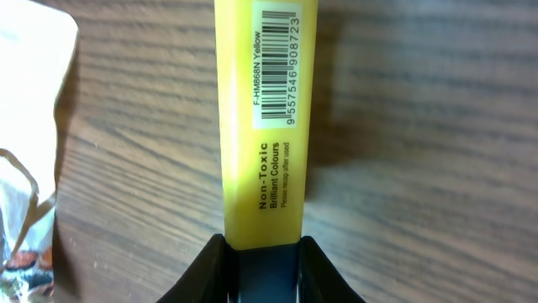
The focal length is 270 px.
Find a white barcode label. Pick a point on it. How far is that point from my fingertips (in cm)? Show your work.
Where the fingertips would meet: pixel (265, 250), depth ~ 9.5 cm
White barcode label: pixel (277, 16), depth ~ 6.7 cm
Ahead = object depth - fingertip depth = 6.7 - 9.5 = -2.8 cm
Right of the fingertips ~ 0.3 cm
Down from the fingertips ~ -6.8 cm
Total distance = sqrt(ahead**2 + right**2 + down**2) = sqrt((-2.8)**2 + 0.3**2 + (-6.8)**2) = 7.4 cm
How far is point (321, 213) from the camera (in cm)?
12.7
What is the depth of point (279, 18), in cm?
6.7
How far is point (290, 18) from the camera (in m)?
0.068
